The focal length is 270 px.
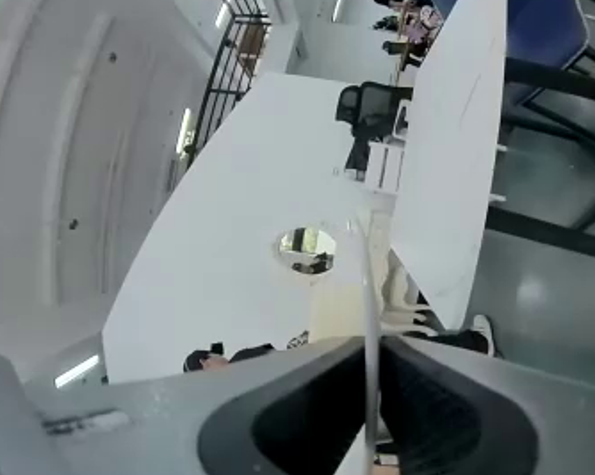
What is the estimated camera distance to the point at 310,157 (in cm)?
237.6

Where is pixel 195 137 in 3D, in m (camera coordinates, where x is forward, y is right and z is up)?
(4.150, -1.672, 1.516)

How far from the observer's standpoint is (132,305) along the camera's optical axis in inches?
116.69

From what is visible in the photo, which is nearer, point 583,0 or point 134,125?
point 583,0

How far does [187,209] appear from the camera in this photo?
106.47 inches

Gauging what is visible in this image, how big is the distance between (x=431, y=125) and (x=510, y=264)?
1.050m

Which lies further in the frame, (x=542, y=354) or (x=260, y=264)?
(x=260, y=264)

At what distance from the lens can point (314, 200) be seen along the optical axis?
2.394 metres

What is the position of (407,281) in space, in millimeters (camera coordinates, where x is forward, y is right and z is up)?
(2075, 875, -385)

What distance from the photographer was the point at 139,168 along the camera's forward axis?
575.5 cm

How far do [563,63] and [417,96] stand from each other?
0.472 metres

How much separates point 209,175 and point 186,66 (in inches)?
195.47

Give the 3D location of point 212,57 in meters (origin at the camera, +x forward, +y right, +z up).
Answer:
(5.461, -2.137, 3.958)

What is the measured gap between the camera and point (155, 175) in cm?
626.8

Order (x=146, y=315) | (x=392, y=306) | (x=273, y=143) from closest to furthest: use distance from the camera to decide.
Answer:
(x=392, y=306)
(x=273, y=143)
(x=146, y=315)

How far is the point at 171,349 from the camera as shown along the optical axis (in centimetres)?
284.9

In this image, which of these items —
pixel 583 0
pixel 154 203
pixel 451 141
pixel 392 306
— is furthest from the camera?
pixel 154 203

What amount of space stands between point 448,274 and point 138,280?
3250 mm

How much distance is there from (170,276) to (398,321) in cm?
223.3

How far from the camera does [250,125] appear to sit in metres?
2.510

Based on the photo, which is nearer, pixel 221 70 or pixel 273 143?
pixel 273 143

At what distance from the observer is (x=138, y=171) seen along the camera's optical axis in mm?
5750

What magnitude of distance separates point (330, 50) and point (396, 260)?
14.418 ft
